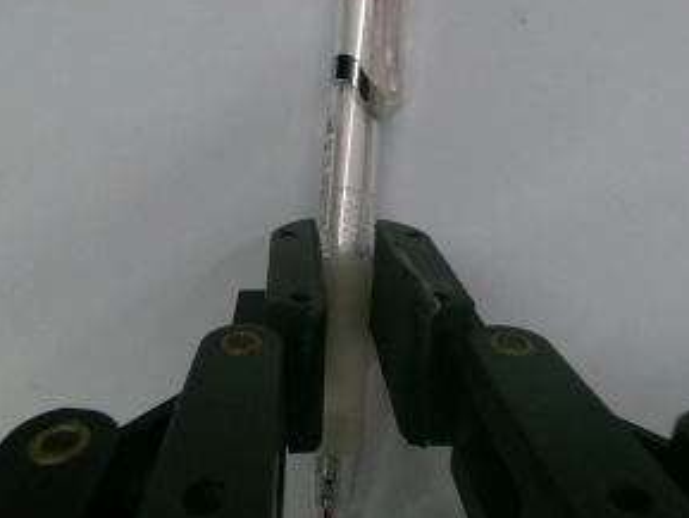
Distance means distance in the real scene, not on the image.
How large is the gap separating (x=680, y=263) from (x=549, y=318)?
2.7 centimetres

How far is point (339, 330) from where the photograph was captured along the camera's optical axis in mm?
93

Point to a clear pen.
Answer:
(346, 213)

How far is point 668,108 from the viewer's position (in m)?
0.11

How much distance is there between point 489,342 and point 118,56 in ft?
0.38

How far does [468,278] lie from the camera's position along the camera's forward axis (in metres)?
0.11

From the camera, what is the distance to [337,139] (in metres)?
0.09

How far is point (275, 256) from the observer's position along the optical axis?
0.09 metres

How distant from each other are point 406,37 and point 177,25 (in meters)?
0.06

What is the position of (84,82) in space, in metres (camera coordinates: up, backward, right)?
(0.046, -0.129, -0.067)

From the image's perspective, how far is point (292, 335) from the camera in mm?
79

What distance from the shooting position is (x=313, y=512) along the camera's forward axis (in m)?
0.09

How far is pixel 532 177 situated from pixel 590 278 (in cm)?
2.3

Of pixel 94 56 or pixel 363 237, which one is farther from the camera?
pixel 94 56

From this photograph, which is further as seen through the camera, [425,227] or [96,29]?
[96,29]

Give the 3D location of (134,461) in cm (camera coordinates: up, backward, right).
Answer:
(-2.6, -6.5, -2.7)

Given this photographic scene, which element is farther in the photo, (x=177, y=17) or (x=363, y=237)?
(x=177, y=17)

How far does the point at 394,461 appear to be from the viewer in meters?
0.10
